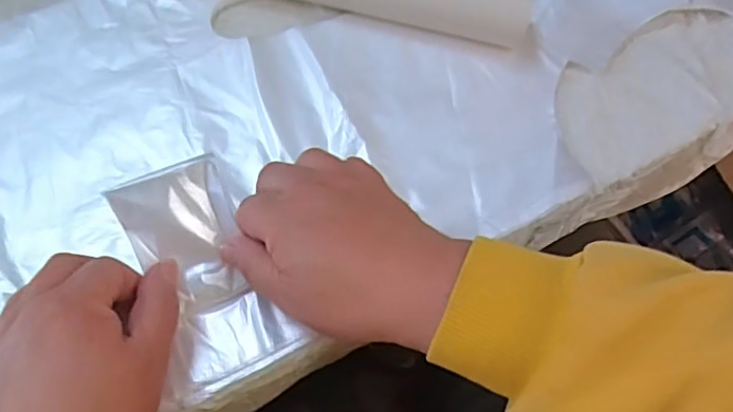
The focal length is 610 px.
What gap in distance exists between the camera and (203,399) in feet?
1.090

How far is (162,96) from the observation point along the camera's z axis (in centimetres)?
40.4

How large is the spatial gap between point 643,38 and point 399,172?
0.691 feet

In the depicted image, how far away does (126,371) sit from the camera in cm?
28.4

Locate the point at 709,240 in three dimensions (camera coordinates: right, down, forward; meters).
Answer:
(0.378, 0.038, 0.688)

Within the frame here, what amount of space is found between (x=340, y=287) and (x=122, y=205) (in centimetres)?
13.3

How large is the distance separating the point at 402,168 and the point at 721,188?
0.465m

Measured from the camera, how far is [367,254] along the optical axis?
290 millimetres

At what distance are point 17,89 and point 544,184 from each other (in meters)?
0.349

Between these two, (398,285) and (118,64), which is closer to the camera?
(398,285)

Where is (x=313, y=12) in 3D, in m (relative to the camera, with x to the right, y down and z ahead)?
(-0.038, -0.139, 0.438)

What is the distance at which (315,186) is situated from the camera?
32.7cm

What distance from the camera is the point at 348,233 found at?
0.973ft

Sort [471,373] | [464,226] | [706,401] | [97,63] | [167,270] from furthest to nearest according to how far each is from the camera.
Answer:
[97,63], [464,226], [167,270], [471,373], [706,401]

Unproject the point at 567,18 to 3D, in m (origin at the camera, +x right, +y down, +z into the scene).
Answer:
(0.142, -0.133, 0.440)

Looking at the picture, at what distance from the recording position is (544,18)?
0.440 m

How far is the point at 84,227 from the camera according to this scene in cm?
36.9

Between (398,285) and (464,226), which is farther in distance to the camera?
(464,226)

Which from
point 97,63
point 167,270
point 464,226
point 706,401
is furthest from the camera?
point 97,63

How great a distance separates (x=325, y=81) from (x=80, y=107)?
0.163m

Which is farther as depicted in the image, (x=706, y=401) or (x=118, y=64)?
(x=118, y=64)

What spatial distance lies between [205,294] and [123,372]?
74mm

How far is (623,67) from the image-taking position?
1.414ft
